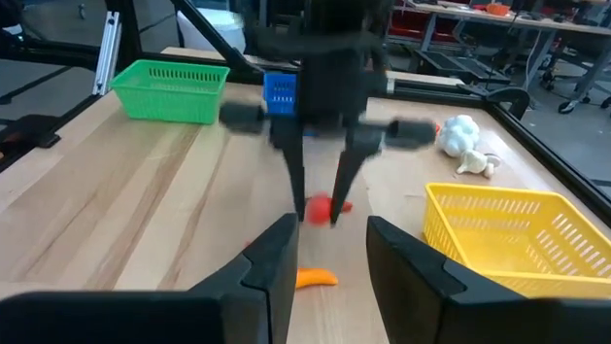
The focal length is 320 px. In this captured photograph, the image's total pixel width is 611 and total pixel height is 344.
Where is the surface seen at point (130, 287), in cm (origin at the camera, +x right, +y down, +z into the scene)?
(-14.2, 9.4, 25.4)

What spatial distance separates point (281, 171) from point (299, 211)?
13.8 cm

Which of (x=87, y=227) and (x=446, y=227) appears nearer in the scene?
(x=446, y=227)

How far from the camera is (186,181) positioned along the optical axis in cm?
36.8

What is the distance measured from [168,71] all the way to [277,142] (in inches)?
14.41

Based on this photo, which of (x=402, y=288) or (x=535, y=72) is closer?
(x=402, y=288)

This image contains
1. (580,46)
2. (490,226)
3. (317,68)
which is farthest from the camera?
(580,46)

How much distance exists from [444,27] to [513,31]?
661 mm

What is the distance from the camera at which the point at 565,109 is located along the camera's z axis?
3.000 meters

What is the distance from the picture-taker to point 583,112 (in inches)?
121.65

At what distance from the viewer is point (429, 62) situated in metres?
2.136

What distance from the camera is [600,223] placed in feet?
1.278

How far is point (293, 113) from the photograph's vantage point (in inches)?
10.49

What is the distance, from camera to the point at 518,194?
0.326m

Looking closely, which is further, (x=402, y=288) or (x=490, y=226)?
(x=490, y=226)

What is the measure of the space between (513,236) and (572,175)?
0.189 metres

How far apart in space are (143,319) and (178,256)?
0.273m

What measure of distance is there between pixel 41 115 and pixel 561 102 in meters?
4.513

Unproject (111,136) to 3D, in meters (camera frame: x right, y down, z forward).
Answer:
(-0.266, -0.048, 0.428)

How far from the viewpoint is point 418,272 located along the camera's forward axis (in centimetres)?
6.9

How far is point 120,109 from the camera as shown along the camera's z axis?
49.0cm

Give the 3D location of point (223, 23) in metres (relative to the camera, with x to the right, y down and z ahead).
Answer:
(-0.521, -0.946, 2.007)

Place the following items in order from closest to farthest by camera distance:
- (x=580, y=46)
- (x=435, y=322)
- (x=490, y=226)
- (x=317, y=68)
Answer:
(x=435, y=322) → (x=317, y=68) → (x=490, y=226) → (x=580, y=46)
